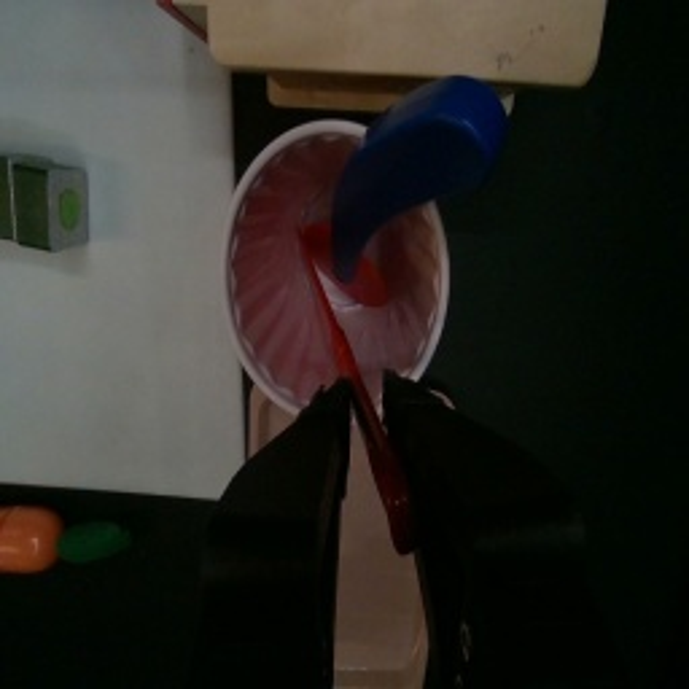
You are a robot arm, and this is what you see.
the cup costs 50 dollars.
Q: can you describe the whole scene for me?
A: a black gripper is at a thin red utensil that reaches into a ribbed, pale pinkish cup, which also has a blue-handled item in it. there's a white surface on the left with a green and grey block on it, and an orange toy with a green end sits below that. the rest of the background is mostly dark, with some light wooden pieces above and below the cup.
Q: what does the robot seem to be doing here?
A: it seems to be putting a thin red utensil into a cup, or taking it out.
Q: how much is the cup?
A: the cup costs 50 dollars.
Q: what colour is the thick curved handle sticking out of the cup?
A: dark blue
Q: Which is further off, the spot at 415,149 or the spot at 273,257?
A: That would be the spot at 273,257.
